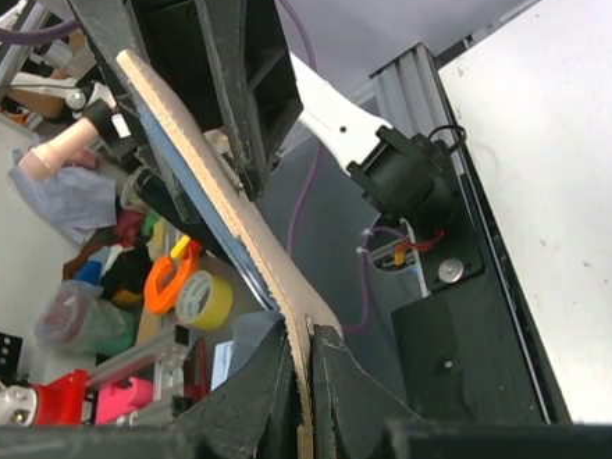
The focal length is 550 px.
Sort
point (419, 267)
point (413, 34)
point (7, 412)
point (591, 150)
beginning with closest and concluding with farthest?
point (591, 150) < point (419, 267) < point (413, 34) < point (7, 412)

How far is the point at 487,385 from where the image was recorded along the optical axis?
0.533 metres

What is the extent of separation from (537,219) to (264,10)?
1.489 ft

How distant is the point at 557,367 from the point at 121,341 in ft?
7.414

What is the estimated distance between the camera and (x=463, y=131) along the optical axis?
27.08 inches

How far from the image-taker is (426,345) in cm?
59.7

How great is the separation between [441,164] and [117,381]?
708mm

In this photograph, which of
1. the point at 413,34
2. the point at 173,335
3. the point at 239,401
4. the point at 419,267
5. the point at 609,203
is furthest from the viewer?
the point at 173,335

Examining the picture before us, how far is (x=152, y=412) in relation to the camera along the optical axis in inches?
32.49

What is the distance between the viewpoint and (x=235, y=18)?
0.586 ft

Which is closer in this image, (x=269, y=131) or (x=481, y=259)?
(x=269, y=131)

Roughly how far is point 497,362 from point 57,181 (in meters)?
2.443

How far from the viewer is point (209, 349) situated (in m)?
0.835

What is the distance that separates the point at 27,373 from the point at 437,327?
2.195 meters

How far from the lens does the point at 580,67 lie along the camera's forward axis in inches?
24.56

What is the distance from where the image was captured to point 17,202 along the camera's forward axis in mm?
2644

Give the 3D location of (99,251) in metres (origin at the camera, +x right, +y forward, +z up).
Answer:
(-1.003, 2.670, -0.107)

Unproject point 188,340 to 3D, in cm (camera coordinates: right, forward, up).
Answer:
(-19.0, 87.9, -17.9)

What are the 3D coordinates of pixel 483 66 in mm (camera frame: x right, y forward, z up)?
(231, 722, 212)

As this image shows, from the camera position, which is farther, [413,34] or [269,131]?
[413,34]

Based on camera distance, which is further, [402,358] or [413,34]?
[413,34]

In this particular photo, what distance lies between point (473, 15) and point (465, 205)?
30.7cm

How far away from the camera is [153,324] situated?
109.9 centimetres
